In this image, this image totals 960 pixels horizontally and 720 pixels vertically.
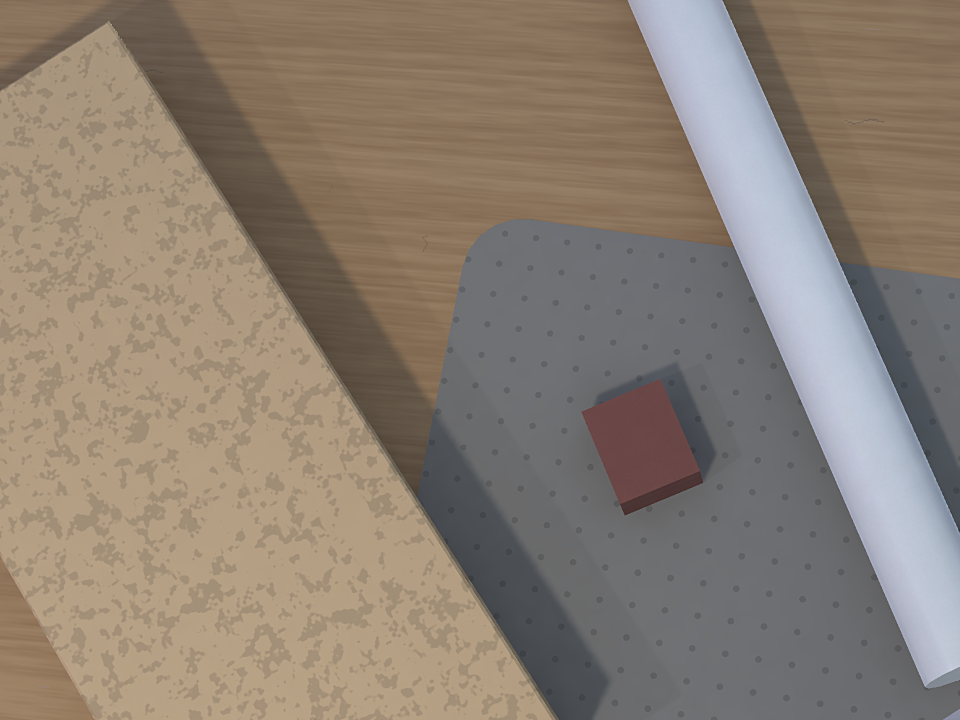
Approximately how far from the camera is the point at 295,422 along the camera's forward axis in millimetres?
734

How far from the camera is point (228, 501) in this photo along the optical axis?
28.76 inches

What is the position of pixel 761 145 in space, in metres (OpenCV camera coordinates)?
(0.078, -0.060, 0.754)

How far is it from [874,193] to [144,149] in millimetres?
207

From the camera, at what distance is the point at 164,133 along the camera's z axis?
76.2 centimetres

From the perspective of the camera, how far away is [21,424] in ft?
2.443

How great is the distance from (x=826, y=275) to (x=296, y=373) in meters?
0.147

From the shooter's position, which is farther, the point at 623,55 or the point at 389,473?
the point at 623,55

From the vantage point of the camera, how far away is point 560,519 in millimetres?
759

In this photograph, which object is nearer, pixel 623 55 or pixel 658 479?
pixel 658 479

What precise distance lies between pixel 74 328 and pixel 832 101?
22.6 centimetres

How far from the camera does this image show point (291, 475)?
73.0 centimetres

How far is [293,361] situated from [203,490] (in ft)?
0.140

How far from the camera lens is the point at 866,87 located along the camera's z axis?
0.781 meters

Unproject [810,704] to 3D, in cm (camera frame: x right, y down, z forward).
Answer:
(9.0, 9.4, 73.6)

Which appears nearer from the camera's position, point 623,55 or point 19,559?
point 19,559

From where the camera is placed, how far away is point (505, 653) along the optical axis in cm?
70.9
